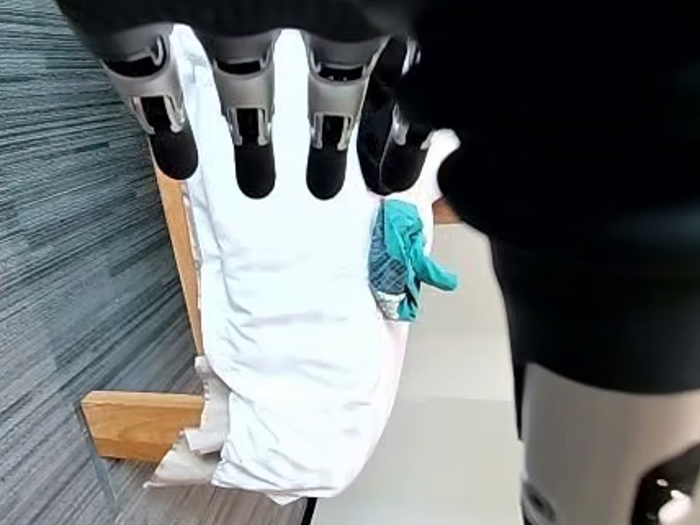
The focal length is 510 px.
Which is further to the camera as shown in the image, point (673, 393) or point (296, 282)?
point (296, 282)

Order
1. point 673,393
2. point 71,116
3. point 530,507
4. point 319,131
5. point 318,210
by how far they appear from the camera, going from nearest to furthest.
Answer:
1. point 673,393
2. point 530,507
3. point 319,131
4. point 318,210
5. point 71,116

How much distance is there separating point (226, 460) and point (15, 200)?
0.52 m

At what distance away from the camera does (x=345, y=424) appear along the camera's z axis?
31.06 inches

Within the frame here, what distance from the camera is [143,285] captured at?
3.530 ft

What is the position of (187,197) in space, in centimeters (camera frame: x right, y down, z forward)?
(-21.0, -8.4, 65.9)

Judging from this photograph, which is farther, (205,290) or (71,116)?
(71,116)

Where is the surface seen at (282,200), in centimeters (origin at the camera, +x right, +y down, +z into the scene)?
(-8.9, -8.1, 67.5)

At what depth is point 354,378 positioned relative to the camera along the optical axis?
773 millimetres

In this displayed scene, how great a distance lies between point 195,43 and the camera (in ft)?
2.04

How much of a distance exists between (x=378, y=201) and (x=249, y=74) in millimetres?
586

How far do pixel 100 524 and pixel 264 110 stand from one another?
103.9cm

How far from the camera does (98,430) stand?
869 mm

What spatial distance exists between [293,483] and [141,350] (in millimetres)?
474

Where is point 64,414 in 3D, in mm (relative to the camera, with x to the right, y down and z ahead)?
(-491, 262, 851)

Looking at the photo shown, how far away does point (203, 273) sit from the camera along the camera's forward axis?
692 millimetres

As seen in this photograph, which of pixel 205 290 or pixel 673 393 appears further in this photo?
pixel 205 290

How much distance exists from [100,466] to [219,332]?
17.85 inches

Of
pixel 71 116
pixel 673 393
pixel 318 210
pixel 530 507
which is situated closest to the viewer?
pixel 673 393

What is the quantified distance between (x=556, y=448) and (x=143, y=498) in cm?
117.2

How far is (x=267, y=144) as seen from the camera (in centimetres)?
16.8

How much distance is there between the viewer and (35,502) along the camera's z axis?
2.573ft

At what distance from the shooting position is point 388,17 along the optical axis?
6.8 cm
